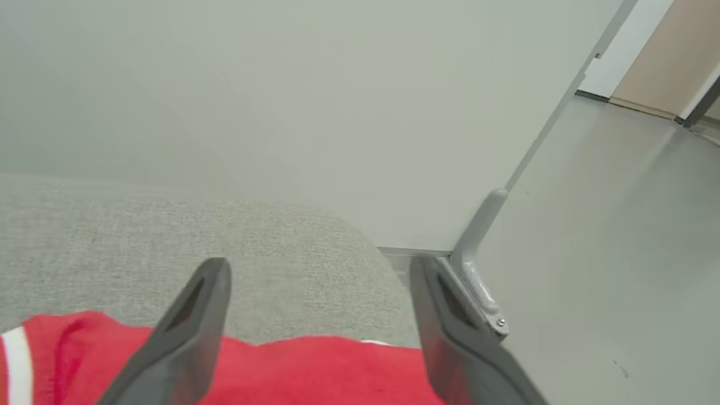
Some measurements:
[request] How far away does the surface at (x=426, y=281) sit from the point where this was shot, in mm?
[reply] 100 millimeters
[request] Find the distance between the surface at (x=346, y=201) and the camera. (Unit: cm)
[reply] 82.2 centimeters
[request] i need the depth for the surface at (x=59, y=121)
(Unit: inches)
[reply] 21.9 inches
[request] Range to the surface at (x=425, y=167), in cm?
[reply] 85.1 centimeters
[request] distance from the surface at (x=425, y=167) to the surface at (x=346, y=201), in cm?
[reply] 15.7 centimeters
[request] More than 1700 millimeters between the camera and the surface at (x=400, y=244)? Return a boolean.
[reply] false
